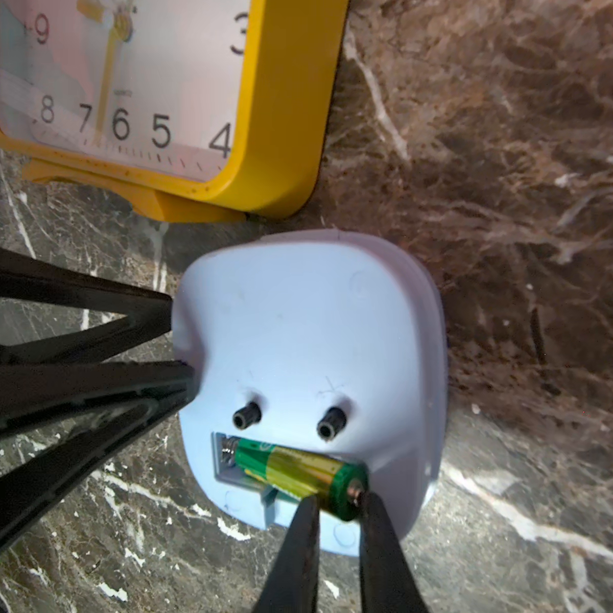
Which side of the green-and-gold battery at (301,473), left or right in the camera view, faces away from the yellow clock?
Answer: Right
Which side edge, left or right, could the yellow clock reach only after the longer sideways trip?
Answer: Right
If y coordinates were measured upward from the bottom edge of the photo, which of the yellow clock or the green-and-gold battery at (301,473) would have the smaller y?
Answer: The green-and-gold battery
